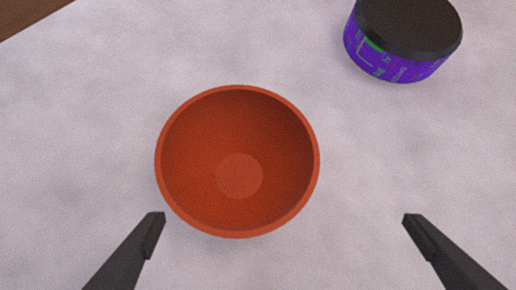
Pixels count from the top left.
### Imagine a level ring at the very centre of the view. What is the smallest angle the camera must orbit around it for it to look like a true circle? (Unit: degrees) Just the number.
24

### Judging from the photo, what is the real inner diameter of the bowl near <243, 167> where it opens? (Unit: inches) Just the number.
3

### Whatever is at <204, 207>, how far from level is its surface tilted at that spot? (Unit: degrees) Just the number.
52

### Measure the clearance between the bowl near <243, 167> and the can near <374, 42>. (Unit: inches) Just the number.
4

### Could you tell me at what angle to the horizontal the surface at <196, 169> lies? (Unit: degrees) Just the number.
46

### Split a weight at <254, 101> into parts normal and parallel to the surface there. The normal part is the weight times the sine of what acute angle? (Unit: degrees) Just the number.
13

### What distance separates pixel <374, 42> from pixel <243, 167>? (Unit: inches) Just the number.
5

